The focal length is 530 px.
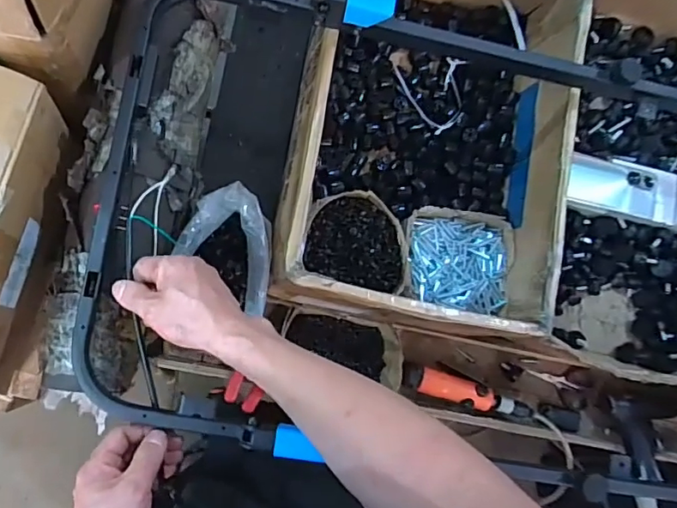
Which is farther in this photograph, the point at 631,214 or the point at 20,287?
the point at 631,214

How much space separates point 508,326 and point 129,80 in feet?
1.66

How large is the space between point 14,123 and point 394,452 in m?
0.45

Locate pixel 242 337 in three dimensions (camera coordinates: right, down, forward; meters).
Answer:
(-0.087, 0.074, 0.460)

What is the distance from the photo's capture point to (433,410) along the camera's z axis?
0.85 meters

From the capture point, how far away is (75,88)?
0.58m

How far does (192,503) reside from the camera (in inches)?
26.36

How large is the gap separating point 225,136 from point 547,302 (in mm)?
507

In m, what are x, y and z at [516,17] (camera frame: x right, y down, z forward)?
(0.264, -0.362, 0.890)

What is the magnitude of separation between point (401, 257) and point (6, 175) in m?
0.50

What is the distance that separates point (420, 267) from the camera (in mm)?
772

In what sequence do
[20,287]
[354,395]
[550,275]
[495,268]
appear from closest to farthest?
[354,395] → [20,287] → [550,275] → [495,268]

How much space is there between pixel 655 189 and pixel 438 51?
0.40 metres

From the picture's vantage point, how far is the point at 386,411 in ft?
1.45

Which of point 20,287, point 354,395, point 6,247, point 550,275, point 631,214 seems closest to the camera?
point 354,395

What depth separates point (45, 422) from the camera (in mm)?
1245

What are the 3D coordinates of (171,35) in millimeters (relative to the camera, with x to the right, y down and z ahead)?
(-191, -245, 587)

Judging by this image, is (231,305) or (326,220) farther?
(326,220)

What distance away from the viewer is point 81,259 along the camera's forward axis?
53.4 cm

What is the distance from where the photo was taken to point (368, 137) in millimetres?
849

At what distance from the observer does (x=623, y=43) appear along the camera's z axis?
1.01 metres

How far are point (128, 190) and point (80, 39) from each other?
0.17m
